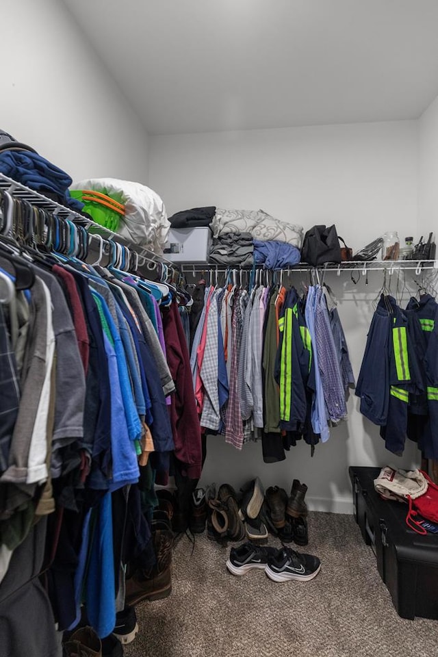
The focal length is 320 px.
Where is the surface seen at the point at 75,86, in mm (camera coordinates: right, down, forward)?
(-709, -1196, 1605)

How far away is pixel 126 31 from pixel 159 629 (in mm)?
2865

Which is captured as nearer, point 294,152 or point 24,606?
point 24,606

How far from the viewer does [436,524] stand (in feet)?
5.36

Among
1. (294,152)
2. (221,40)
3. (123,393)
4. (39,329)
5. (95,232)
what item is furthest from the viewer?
(294,152)

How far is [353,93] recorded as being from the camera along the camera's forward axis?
2.04 m

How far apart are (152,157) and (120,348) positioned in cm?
220

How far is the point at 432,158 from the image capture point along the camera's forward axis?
210cm

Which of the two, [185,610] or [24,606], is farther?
[185,610]

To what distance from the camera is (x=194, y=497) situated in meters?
2.20

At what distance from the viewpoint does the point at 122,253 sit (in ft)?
4.33

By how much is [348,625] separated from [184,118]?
10.2 feet

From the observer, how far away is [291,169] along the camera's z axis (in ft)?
7.95

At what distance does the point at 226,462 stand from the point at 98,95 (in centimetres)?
252

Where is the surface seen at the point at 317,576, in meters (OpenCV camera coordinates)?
(0.54, 1.36, 1.78)

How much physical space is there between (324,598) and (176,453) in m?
1.17

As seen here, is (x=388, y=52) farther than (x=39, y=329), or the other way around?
(x=388, y=52)

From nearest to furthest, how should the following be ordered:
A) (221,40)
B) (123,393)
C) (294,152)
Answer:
1. (123,393)
2. (221,40)
3. (294,152)

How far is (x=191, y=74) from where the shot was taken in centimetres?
191

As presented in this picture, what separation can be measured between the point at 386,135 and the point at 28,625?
307 cm

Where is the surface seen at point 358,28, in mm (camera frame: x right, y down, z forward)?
(683, -1465, 1585)

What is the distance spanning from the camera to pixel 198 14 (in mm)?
1513

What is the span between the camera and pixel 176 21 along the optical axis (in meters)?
1.56
